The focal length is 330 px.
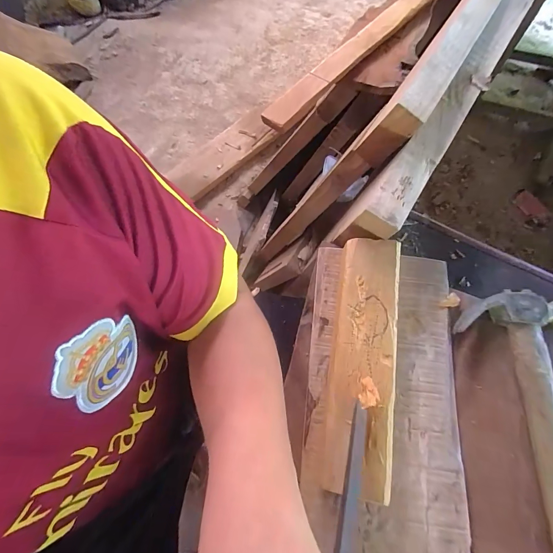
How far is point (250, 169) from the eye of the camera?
1253mm

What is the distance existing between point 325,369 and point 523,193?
4.199 ft

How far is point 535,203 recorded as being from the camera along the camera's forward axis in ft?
3.878

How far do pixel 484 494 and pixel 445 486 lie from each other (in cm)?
3.8

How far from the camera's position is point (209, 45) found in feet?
4.597

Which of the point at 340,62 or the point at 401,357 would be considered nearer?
the point at 401,357

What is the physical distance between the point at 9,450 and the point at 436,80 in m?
0.442

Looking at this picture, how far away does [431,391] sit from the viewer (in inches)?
12.95

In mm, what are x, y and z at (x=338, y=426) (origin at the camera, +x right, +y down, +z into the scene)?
(50, 120, 288)

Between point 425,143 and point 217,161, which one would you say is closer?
point 425,143

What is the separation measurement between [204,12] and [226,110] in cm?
68.1

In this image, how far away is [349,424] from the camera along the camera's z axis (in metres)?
0.284

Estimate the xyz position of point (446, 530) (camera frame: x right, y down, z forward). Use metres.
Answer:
(0.138, 0.203, 0.299)

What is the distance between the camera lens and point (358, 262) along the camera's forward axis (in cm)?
32.6

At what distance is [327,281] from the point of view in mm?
359

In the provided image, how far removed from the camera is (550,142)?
48.59 inches

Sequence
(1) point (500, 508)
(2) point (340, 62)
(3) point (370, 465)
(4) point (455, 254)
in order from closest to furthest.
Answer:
(3) point (370, 465) → (1) point (500, 508) → (4) point (455, 254) → (2) point (340, 62)

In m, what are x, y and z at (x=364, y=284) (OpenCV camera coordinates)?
(0.083, 0.004, 0.317)

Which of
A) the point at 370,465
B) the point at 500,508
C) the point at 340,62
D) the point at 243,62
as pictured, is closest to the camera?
the point at 370,465

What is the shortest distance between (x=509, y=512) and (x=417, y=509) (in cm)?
8.0

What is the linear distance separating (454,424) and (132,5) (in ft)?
6.744

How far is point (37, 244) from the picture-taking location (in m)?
0.143

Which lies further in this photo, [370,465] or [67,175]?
[370,465]
